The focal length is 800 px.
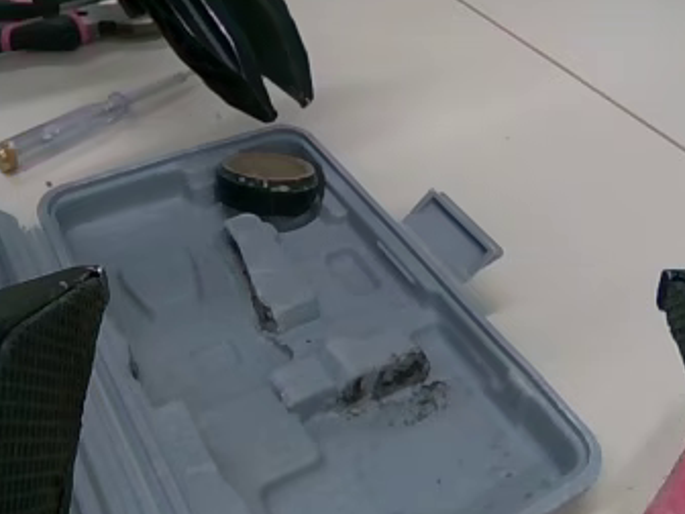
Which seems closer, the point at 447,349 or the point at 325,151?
the point at 447,349

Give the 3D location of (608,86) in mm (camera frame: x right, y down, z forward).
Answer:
(141, -91, 423)

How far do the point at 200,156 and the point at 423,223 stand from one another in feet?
0.33

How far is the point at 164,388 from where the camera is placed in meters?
0.26

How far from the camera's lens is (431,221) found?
300mm

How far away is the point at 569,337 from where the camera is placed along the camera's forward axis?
11.48 inches

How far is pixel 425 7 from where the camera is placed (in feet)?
1.58

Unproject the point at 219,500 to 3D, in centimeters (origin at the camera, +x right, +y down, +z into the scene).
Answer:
(-3.5, 6.8, 22.7)

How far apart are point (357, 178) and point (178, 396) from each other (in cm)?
14.0

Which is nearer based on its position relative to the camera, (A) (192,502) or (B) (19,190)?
(A) (192,502)

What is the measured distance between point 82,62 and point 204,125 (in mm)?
89

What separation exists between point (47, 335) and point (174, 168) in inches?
9.95

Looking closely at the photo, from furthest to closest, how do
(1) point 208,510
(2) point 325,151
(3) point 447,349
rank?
(2) point 325,151, (3) point 447,349, (1) point 208,510

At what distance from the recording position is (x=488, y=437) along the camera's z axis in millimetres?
253

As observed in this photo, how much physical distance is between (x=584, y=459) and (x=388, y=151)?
0.18 m

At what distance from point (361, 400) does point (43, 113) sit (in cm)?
22.6

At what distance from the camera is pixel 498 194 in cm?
35.2

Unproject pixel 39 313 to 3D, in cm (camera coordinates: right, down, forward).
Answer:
(-3.1, 0.6, 8.2)

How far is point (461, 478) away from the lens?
24.2 centimetres

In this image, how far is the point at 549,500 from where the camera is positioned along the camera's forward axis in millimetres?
226

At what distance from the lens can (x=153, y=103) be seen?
15.45 inches

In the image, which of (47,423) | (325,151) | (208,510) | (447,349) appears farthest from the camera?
(325,151)

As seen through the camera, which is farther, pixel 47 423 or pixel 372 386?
pixel 372 386
